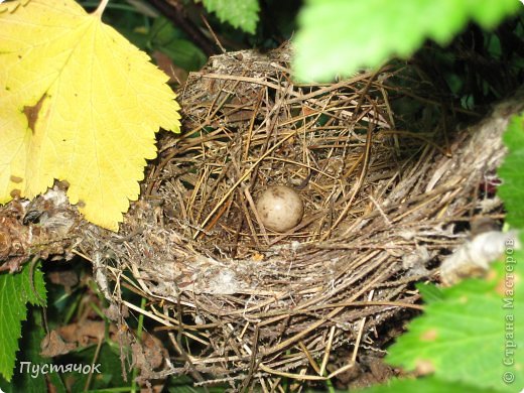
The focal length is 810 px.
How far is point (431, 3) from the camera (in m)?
0.133
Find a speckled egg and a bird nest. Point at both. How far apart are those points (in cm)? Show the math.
Speckled egg: at (280, 208), depth: about 26.5 cm
Bird nest: at (312, 261), depth: about 23.5 cm
Offset across the image: about 1.7 cm
Depth offset = 26.5 - 23.5 = 3.0 cm
Total distance = sqrt(offset across the image^2 + depth offset^2) = sqrt(1.7^2 + 3.0^2) = 3.4 cm
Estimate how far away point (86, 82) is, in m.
0.227
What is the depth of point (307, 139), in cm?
27.5
